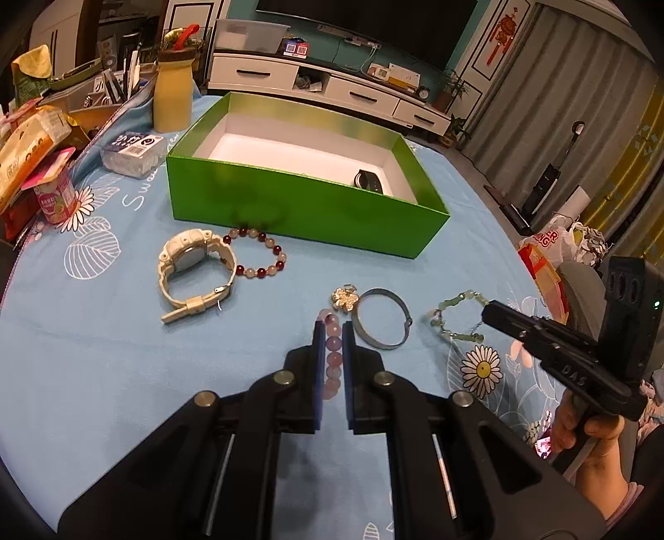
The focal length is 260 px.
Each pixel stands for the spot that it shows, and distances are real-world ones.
How far is pixel column 255, row 391 to pixel column 410, row 183? A rough figure will do.
=> 318 mm
From the camera, how far is pixel column 285, row 105? A rough figure will do.
=> Its depth is about 314 mm.
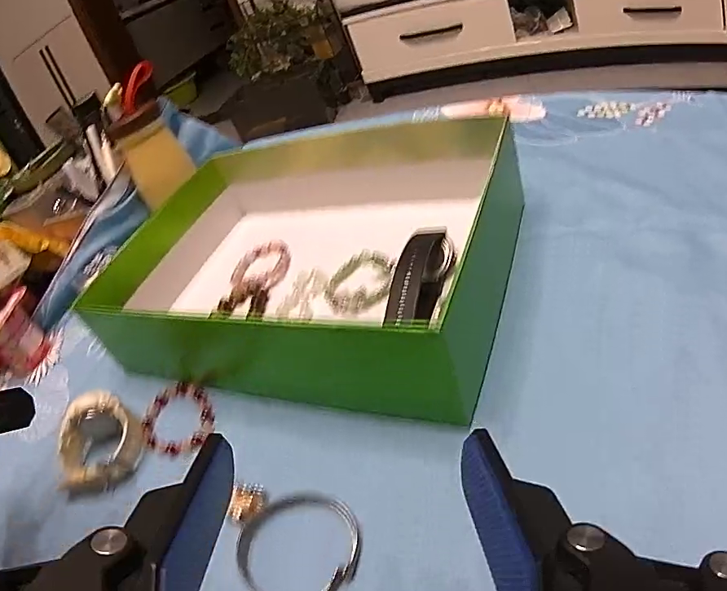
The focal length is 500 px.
How far is pixel column 518, row 394 to pixel column 361, row 351? A rough figure will do.
=> 87 mm
From the camera, how far is pixel column 447, row 412? A rough figure will do.
=> Its depth is about 234 mm.
